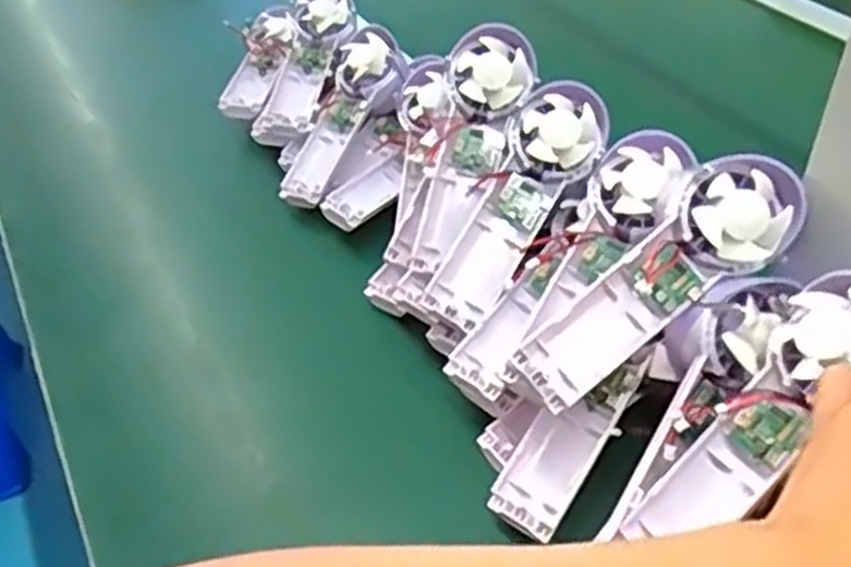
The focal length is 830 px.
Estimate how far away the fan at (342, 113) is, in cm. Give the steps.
Endpoints: (384, 27), (306, 209)
Actual size ≈ 17.0 cm
Apparent size = √((384 - 306)² + (209 - 27)²) = 198 px
Distance from the camera = focal length · actual size / apparent size = 830 · 17.0 / 198 = 71.3 cm
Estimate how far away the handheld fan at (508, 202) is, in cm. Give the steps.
Endpoints: (589, 87), (426, 323)
Actual size ≈ 19.3 cm
Apparent size = √((589 - 426)² + (323 - 87)²) = 287 px
Distance from the camera = focal length · actual size / apparent size = 830 · 19.3 / 287 = 55.8 cm
